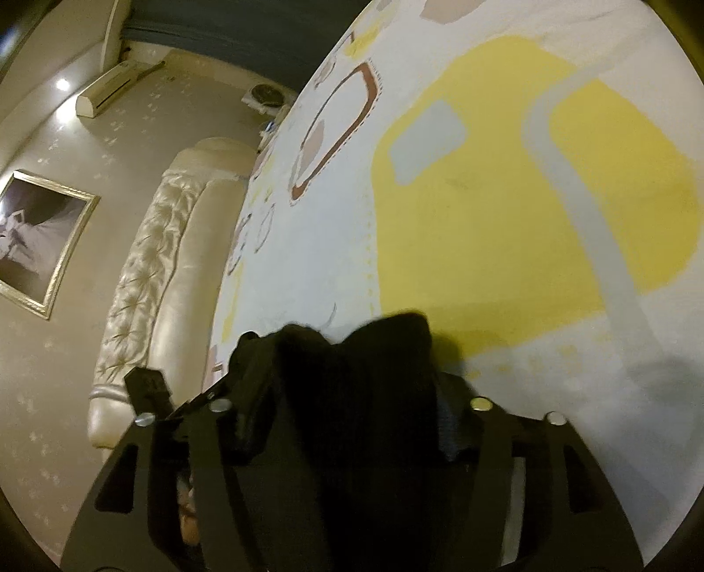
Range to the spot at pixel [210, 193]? 50.6 inches.
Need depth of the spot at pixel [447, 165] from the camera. 5.8 inches.
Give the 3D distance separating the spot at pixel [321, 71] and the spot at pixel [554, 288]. 43.0 inches.
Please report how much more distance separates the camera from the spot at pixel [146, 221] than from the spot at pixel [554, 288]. 41.8 inches.
